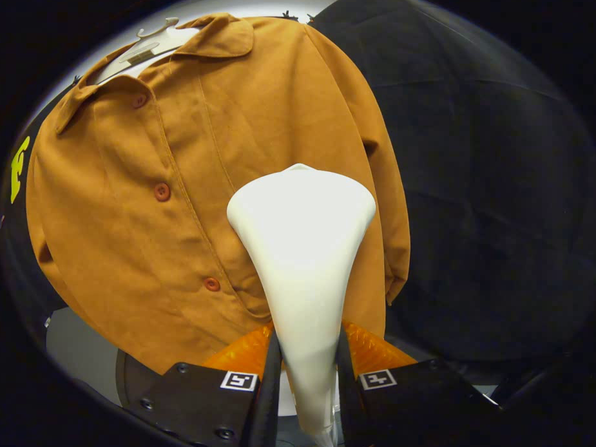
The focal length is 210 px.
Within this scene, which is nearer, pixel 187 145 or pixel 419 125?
pixel 187 145

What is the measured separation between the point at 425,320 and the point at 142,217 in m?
0.88

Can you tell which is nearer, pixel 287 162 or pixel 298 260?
pixel 298 260

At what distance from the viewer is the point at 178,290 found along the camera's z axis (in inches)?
6.61

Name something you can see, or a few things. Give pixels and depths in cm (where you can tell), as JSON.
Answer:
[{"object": "white hanger", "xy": [153, 40]}, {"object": "white garment steamer", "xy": [305, 250]}, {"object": "rust-brown button-up shirt", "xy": [182, 172], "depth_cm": 14.7}]

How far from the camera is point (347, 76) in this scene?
16.2 cm

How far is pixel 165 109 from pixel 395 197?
26.0cm

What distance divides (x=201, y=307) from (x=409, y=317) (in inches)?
31.88

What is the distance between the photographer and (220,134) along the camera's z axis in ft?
0.49

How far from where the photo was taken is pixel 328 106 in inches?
6.40

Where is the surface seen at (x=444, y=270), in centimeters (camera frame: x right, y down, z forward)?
(45.1, 16.4, 52.4)

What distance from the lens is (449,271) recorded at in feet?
1.66

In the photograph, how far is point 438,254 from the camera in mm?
535

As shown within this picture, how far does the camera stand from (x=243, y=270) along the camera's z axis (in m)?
0.17

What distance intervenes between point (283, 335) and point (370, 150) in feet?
0.66

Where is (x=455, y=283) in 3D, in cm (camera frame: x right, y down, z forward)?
(48.6, 20.9, 49.2)

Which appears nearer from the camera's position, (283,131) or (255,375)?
(255,375)

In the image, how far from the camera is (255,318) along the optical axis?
18.0 cm
